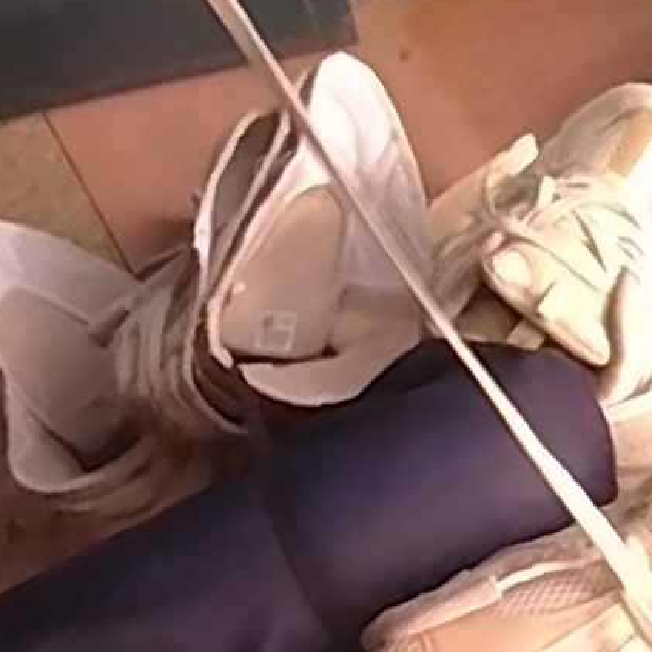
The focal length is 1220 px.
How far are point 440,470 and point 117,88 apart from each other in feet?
2.16

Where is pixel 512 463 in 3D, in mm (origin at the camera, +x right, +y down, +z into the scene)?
(72, 53, 463)

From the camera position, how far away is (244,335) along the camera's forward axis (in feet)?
2.48

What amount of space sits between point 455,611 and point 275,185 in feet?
1.02

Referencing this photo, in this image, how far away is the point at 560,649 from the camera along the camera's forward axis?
0.43 m

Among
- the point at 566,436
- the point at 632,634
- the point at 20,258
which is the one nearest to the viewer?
the point at 632,634

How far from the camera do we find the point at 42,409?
0.83 meters

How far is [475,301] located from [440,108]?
434 millimetres

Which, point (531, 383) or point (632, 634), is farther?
point (531, 383)

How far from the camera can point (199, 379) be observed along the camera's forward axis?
68.4 cm

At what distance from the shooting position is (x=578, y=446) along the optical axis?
0.49 metres

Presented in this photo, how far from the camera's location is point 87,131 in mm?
1044

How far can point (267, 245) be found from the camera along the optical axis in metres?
0.73

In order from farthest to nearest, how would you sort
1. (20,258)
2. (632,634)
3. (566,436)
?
(20,258) > (566,436) > (632,634)

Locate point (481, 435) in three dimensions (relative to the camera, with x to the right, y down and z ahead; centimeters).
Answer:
(6.1, 4.3, 46.8)

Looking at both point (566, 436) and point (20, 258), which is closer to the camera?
point (566, 436)

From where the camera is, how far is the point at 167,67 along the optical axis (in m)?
1.02

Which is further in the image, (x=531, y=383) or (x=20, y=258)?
(x=20, y=258)

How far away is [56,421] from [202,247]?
0.730 ft

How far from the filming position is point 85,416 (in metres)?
0.85

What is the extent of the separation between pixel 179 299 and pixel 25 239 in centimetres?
18.9

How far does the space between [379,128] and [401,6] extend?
0.33 meters

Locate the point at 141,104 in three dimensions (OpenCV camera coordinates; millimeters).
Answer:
(-154, -186, 1043)
